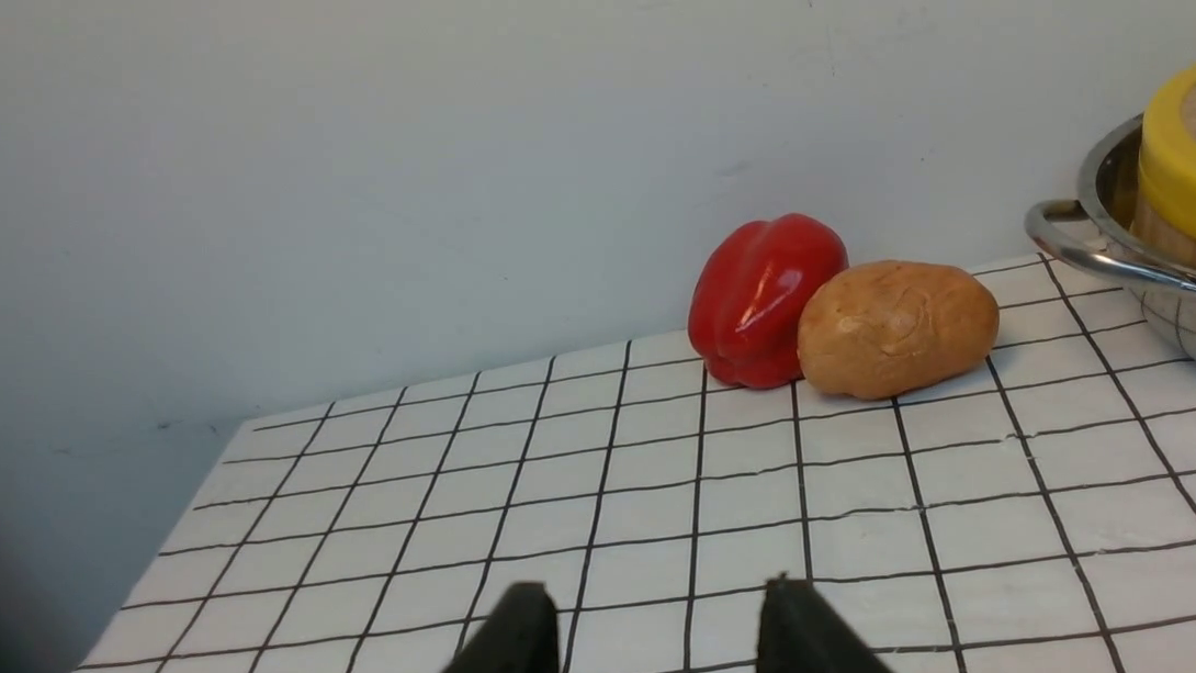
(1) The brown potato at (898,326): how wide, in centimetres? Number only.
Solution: 6.1
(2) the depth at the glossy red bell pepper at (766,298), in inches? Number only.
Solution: 18.9
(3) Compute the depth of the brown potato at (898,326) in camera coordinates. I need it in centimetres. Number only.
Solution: 44.2
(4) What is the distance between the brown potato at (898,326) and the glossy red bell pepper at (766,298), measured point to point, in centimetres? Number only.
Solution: 6.8
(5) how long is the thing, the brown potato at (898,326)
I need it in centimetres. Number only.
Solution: 9.1
